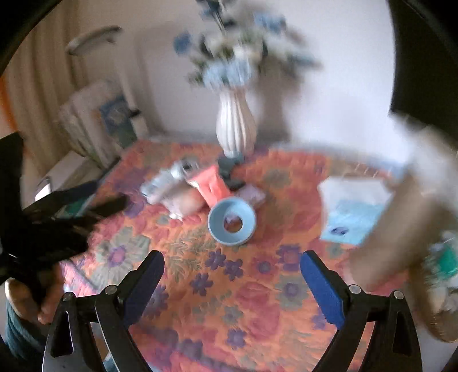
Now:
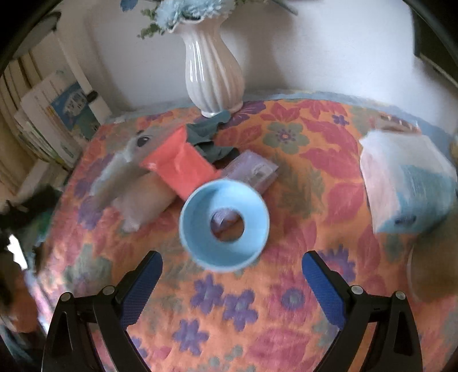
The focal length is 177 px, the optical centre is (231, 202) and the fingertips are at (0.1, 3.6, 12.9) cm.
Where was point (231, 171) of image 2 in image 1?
[239, 194]
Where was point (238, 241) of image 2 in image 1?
[237, 233]
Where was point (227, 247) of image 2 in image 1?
[231, 234]
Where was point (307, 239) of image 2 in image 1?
[277, 237]
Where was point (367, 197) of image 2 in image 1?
[321, 218]
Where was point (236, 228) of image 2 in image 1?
[237, 226]
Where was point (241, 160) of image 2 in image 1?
[245, 188]
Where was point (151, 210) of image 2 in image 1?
[189, 210]
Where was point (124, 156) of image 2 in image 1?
[171, 174]
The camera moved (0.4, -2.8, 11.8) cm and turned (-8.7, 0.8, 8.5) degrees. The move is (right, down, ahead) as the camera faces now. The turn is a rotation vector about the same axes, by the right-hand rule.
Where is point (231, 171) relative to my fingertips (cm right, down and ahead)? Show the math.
Match in image 1: (239, 194)
Lens distortion: small
With the camera's turn undone = (239, 194) rotated by (8.7, -0.8, -8.5) degrees = (233, 166)
Shift in y = 166 - 171 = -5 px, too small to triangulate
Depth: about 16.3 cm
Right of the camera = (x - centre x) * depth / focal length = (231 - 231) * 16.3 / 177 = 0.0 cm
Down from the camera = (y - centre y) * depth / focal length = (171 - 202) * 16.3 / 177 = -2.9 cm
Offset = (right, down, depth) - fingertips = (0.0, -2.9, 16.3) - (0.1, 3.6, 12.9) = (-0.1, -6.5, 3.4) cm
If I closed now, would that point be between the fingertips? no
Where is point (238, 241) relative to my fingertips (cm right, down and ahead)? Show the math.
Match in image 1: (237, 233)
Lens distortion: small
With the camera's turn undone = (237, 233) rotated by (8.7, -0.8, -8.5) degrees = (237, 205)
Shift in y = 205 - 241 = -36 px
Pixels from centre = 205 - 202 = 3 px
Depth = (focal length * move down - pixels from centre * move ahead) / shift = (177 * (-2.8) - 3 * 11.8) / (-36) = (-495.6 - 35.4) / (-36) = -531 / (-36) = 14.8 cm
Right of the camera = (x - centre x) * depth / focal length = (238 - 231) * 14.8 / 177 = 0.6 cm
Down from the camera = (y - centre y) * depth / focal length = (241 - 202) * 14.8 / 177 = 3.3 cm
Offset = (right, down, depth) - fingertips = (0.6, 3.3, 14.8) - (0.1, 3.6, 12.9) = (0.5, -0.3, 1.9) cm
If I closed now, would that point be between the fingertips? no
